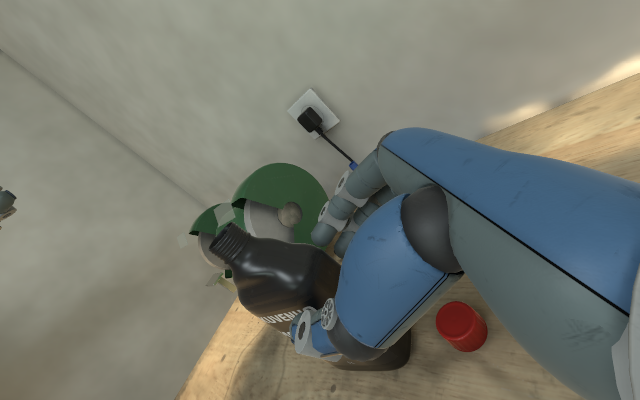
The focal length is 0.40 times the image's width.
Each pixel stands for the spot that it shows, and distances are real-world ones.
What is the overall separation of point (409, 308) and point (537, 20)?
1.292 feet

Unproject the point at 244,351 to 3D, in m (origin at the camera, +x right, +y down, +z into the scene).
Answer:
(-0.146, 0.293, 0.529)

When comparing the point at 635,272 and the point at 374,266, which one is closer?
the point at 635,272

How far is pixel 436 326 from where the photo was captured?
263mm

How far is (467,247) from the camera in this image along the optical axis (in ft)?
0.298

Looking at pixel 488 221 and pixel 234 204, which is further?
pixel 234 204

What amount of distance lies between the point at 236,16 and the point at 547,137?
0.506 m

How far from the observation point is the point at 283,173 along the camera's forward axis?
48.3 cm

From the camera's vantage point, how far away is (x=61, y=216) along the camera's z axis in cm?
83.9

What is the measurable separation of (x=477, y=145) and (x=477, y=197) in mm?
35

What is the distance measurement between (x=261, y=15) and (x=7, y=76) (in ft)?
3.166

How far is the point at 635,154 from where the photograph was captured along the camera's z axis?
25.9 cm

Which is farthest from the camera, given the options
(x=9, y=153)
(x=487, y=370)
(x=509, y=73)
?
(x=9, y=153)

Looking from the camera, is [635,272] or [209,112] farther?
[209,112]

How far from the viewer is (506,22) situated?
334mm

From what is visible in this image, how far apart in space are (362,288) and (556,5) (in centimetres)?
40.1

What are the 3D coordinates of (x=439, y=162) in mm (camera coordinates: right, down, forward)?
(52, -16, 119)

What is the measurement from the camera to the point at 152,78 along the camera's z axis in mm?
670

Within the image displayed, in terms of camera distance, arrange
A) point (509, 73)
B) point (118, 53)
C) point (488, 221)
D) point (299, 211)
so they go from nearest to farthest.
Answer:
point (488, 221) < point (509, 73) < point (299, 211) < point (118, 53)

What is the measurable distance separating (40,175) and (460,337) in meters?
1.160

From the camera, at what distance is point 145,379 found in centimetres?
85.8

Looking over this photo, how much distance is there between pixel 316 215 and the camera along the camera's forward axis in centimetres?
50.4

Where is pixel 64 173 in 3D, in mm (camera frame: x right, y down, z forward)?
(-814, -84, 870)
